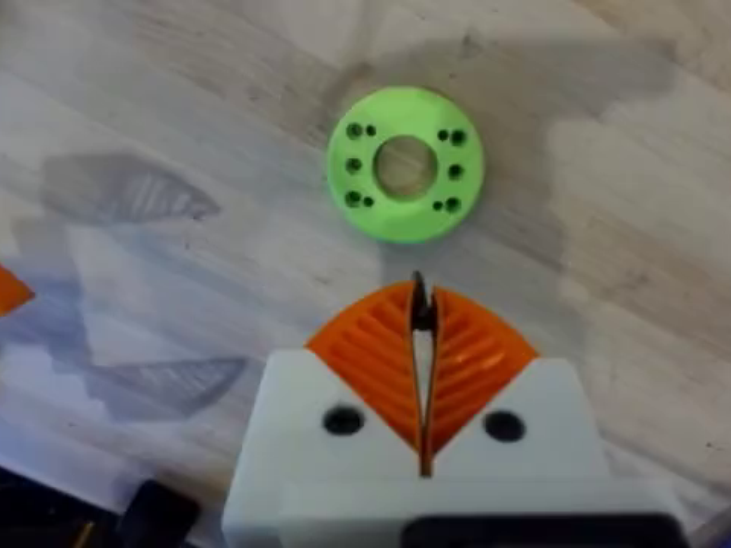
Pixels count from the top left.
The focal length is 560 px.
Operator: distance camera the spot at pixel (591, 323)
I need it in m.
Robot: 0.357 metres
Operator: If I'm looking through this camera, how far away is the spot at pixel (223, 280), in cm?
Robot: 36.7 centimetres
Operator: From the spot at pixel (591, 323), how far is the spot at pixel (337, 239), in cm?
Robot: 17.5 centimetres
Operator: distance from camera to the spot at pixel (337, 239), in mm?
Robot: 352 millimetres
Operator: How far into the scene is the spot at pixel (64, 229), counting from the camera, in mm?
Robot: 364 millimetres
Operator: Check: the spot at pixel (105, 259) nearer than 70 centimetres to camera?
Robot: yes
